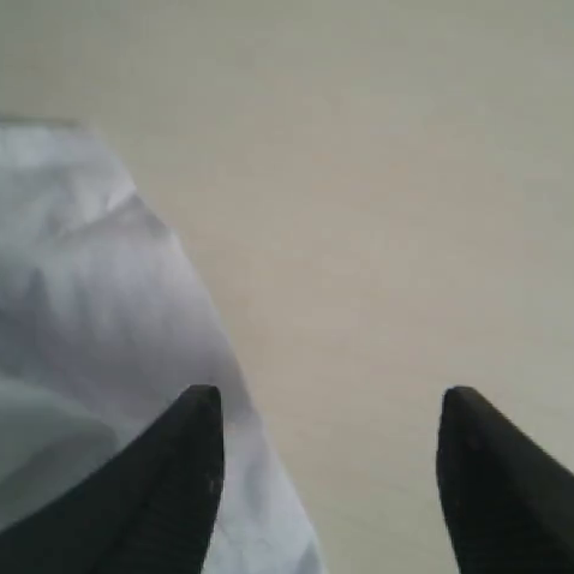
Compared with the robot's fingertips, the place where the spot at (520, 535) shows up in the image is lower.
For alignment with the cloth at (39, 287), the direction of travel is left.
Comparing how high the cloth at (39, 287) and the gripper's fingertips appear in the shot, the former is higher.
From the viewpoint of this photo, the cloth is 16.7 cm away.
